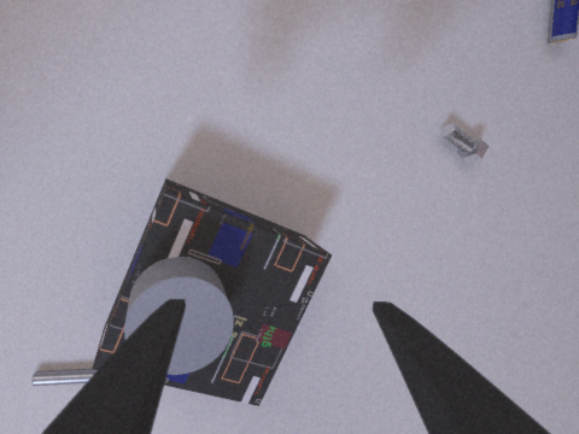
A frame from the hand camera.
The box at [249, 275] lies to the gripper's left.
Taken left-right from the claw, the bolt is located 15 cm to the right.
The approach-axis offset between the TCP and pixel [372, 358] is 15 cm.
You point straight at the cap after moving 4 cm to the left and 3 cm down.
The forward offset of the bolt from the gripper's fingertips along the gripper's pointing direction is 17 cm.
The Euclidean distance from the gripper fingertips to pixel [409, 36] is 23 cm.
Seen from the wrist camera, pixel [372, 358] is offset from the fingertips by 10 cm to the right.
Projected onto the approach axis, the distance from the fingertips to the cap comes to 4 cm.
